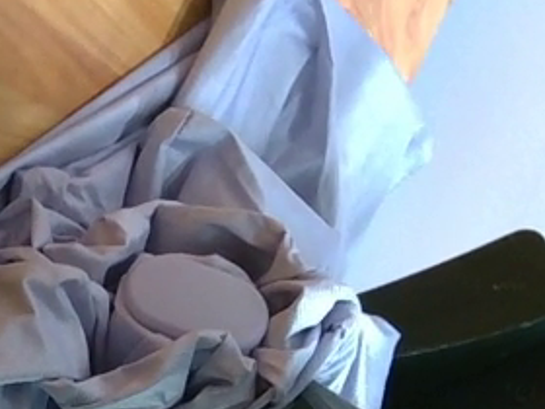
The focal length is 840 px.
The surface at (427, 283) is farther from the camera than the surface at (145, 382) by 7.3 centimetres.
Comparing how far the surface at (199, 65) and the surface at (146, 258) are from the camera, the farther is the surface at (199, 65).
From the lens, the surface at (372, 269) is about 76.9 centimetres away.
